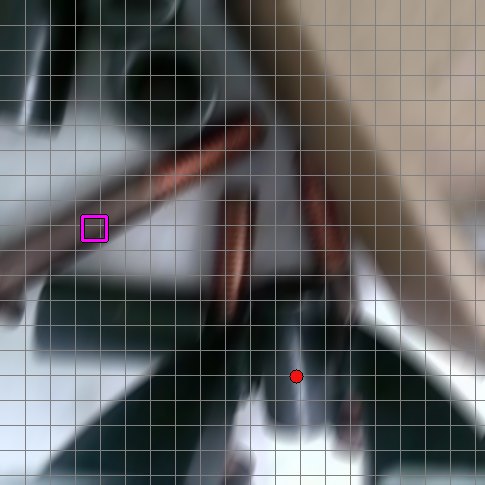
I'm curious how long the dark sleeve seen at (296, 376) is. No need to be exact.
I'd put the dark sleeve seen at (296, 376) at 36 millimeters.

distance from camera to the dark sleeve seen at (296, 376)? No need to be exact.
Maybe 114 millimeters.

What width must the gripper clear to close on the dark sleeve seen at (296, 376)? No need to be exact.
roughly 17 millimeters

